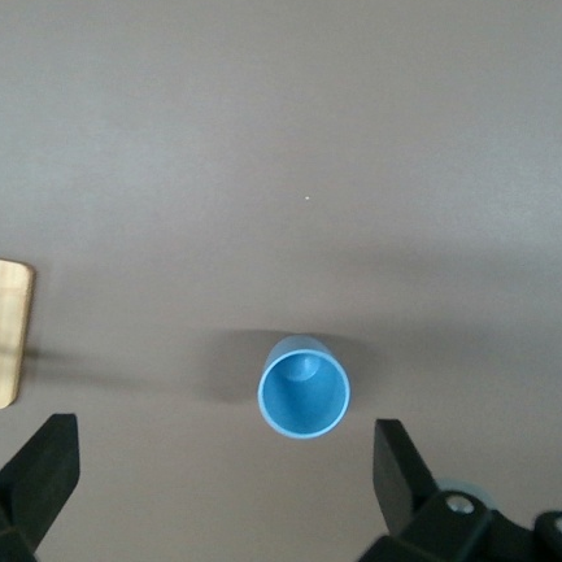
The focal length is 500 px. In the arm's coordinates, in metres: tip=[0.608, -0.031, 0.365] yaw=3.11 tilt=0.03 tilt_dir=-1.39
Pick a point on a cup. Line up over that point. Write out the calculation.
Cup: at (303, 387)
Where the gripper would land: (252, 295)
Error right in the picture ≈ 0.051 m
Error up in the picture ≈ -0.095 m
Picture right, in the arm's axes = (cos(yaw), sin(yaw)) = (cos(3.11), sin(3.11)) = (-1.000, 0.032)
Picture up, in the arm's axes = (-sin(yaw), cos(yaw)) = (-0.032, -1.000)
Move = error right × picture right + error up × picture up = 0.051 × (-1.000, 0.032) + (-0.095) × (-0.032, -1.000) = (-0.048, 0.097) m
Goal = tip + move = (0.608, -0.031) + (-0.048, 0.097) = (0.560, 0.066) m
Distance to move = √((-0.048)² + 0.097²) = 0.108 m
Lined up to begin with (within 0.02 m)? 0.108 ≥ 0.02, so no
